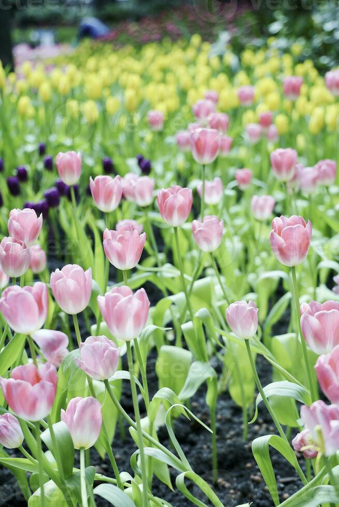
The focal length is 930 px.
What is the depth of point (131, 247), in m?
1.113
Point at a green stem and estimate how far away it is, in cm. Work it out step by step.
Pixel: (270, 409)
Edge pixels: (244, 341), (304, 483)
Size in the image = √((304 − 244)² + (483 − 341)²) = 154 px
True size ≈ 18.0 cm
Depth = focal length × true size / size in the image = 930 × 18.0 / 154 = 108.7 cm
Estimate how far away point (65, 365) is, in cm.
119.3
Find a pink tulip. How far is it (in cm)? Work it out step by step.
Pixel: (125, 311)
Edge pixels: (117, 287), (133, 339)
Size in the image = √((133 − 117)² + (339 − 287)²) = 54 px
True size ≈ 5.6 cm
Depth = focal length × true size / size in the image = 930 × 5.6 / 54 = 96.4 cm
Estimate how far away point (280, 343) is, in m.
1.487
